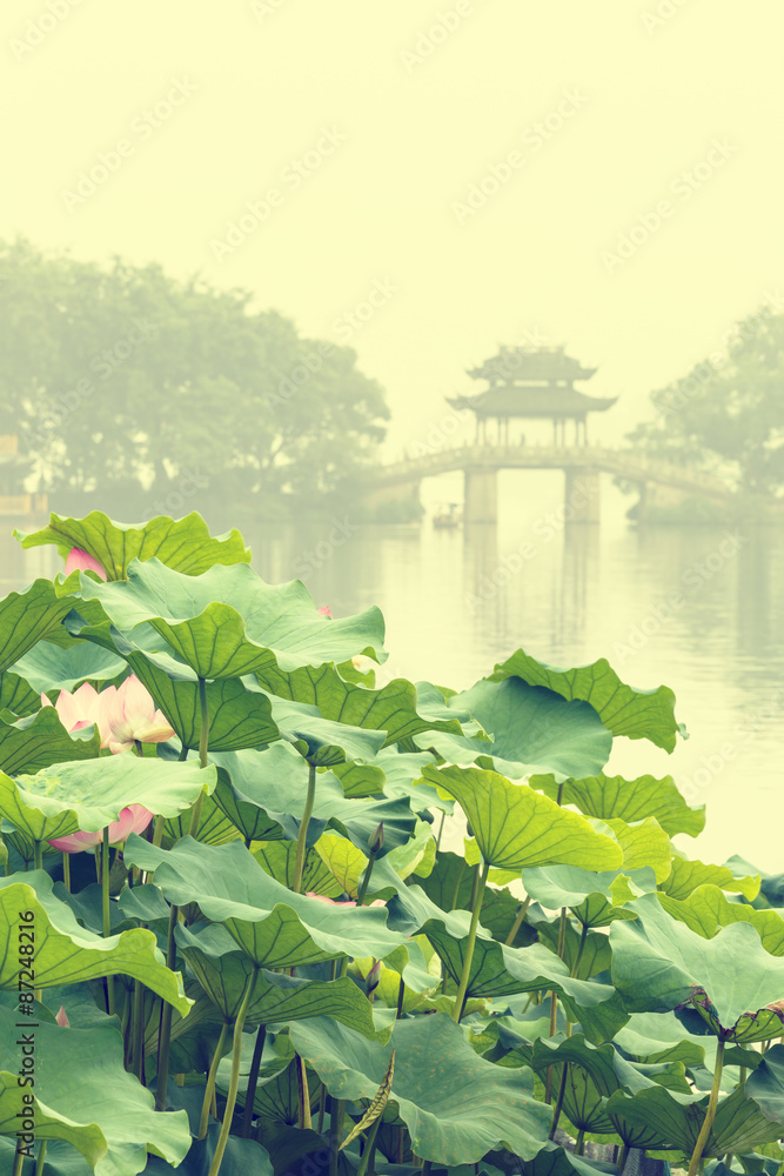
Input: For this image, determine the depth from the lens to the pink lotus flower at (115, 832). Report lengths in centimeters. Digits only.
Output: 309
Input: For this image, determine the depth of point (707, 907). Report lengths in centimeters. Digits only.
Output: 327
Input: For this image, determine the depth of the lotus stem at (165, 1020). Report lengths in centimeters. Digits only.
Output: 298
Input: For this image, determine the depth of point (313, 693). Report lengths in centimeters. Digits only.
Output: 329
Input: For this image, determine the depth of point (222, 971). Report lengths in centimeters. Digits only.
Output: 289
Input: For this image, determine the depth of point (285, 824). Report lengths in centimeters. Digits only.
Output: 312
